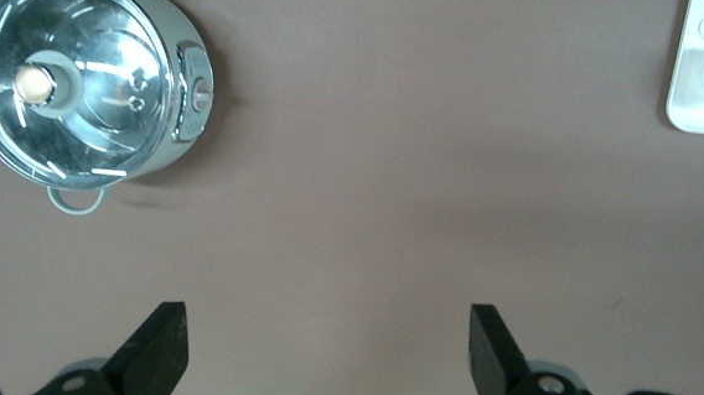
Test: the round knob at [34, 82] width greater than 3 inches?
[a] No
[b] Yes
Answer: a
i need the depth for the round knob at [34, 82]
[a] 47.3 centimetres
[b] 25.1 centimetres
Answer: a
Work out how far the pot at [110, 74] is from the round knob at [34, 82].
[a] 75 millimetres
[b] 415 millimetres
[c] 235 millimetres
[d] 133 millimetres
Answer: d
